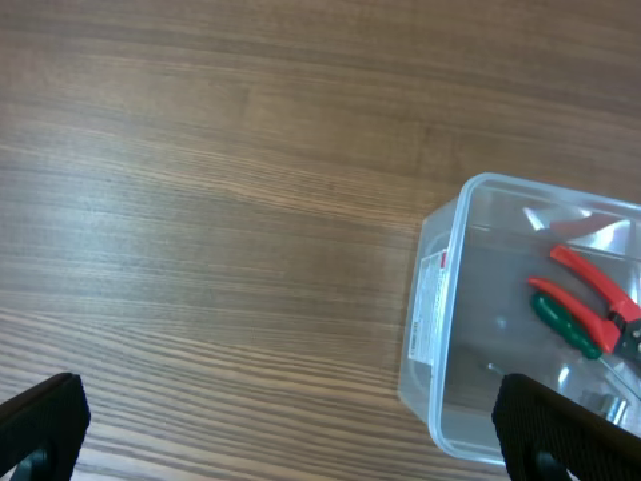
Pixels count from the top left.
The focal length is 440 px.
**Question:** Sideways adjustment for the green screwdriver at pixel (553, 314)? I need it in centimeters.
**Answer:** 22.1cm right.

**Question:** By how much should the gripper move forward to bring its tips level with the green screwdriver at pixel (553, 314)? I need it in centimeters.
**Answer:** 23.3cm.

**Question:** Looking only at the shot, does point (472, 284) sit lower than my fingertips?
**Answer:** No.

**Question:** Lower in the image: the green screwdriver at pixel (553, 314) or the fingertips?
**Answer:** The fingertips.

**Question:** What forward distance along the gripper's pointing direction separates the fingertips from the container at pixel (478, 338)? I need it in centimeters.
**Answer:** 22.8cm.

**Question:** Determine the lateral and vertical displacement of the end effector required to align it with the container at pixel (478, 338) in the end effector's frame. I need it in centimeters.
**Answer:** 15.9cm right, then 16.7cm down.

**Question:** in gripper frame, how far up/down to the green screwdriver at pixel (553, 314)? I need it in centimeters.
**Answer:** 14.6cm down.

